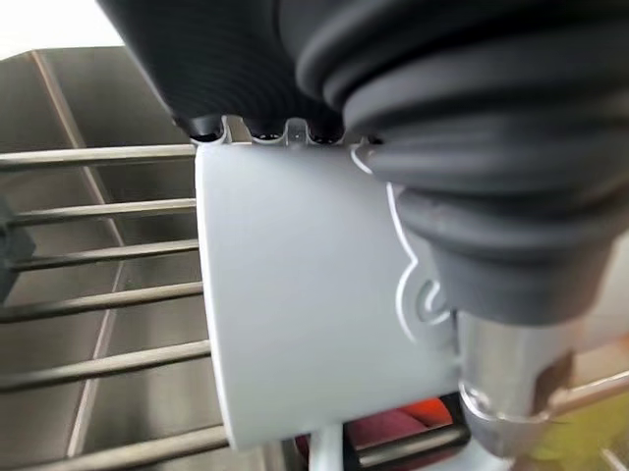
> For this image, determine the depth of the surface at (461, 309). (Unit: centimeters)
It's roughly 7.3 cm from the lens.
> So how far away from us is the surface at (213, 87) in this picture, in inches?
It's roughly 3.0 in from the lens.
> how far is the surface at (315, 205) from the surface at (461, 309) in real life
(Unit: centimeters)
Close to 4.5 cm.
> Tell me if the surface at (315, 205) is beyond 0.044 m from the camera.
Yes
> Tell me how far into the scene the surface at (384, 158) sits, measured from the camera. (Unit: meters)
Looks like 0.064 m.
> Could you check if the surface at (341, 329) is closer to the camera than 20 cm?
Yes
